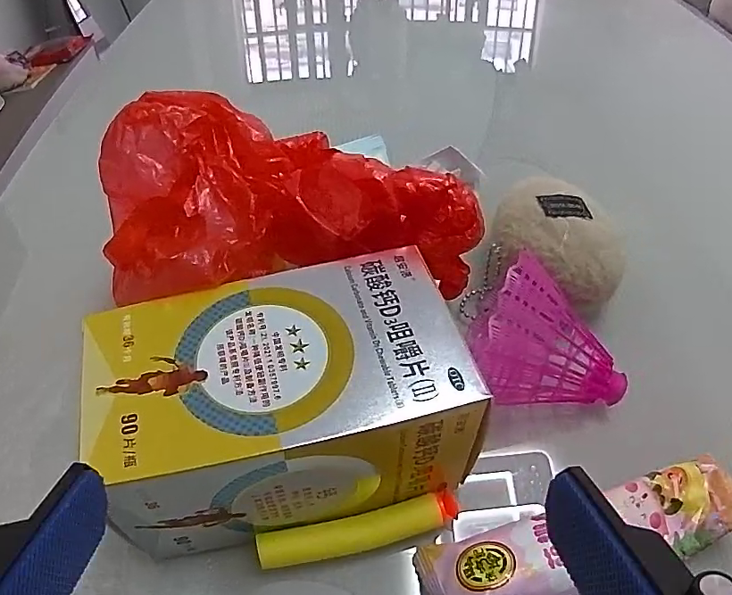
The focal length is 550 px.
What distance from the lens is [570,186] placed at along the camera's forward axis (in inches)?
10.15

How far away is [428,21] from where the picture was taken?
536mm

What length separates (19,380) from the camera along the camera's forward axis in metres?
0.22

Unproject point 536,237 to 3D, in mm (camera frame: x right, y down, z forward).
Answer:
(75, -27, 233)

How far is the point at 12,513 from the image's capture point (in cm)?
17.7

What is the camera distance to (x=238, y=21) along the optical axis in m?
0.54

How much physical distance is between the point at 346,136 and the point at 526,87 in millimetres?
176

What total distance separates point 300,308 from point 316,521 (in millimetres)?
73

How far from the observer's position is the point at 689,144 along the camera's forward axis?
38.1cm

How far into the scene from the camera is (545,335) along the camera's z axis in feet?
0.66

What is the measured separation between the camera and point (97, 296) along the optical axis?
0.850 feet

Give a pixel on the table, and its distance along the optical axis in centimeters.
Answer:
[640, 95], 43.8 centimeters

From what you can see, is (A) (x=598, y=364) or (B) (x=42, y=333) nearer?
(A) (x=598, y=364)

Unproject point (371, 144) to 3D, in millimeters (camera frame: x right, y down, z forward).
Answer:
(4, -84, 294)

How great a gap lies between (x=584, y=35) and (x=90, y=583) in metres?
0.66

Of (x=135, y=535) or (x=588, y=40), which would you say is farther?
(x=588, y=40)

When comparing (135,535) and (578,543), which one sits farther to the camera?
(135,535)

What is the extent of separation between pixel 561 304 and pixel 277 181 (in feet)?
0.39

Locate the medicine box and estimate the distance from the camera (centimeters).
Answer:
(283,398), 14.6 centimeters
